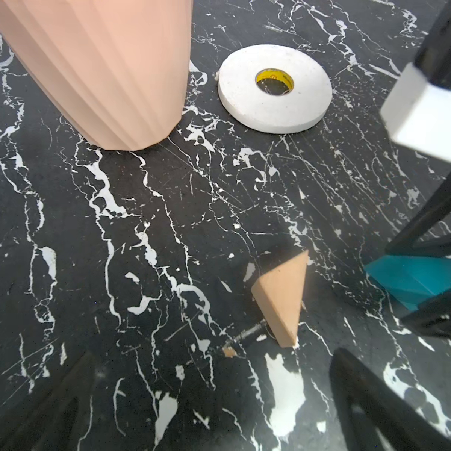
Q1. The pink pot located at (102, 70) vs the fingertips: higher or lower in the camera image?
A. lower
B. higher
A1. B

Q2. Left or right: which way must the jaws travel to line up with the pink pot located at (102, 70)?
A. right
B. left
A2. B

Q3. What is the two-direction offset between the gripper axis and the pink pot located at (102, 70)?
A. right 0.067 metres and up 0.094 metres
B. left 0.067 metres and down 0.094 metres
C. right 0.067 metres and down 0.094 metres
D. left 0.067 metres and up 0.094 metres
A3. D

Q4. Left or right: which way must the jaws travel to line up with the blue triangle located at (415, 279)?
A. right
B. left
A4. A

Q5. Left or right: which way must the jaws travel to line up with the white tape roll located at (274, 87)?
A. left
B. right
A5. B

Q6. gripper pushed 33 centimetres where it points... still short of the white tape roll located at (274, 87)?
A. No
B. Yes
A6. A

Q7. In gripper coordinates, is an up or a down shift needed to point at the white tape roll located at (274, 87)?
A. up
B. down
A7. A

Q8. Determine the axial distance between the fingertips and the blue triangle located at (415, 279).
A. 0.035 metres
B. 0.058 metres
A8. B

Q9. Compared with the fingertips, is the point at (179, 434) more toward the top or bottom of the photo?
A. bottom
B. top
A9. A

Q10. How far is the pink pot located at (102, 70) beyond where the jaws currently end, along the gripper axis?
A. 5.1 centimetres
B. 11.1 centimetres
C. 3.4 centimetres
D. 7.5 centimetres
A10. B

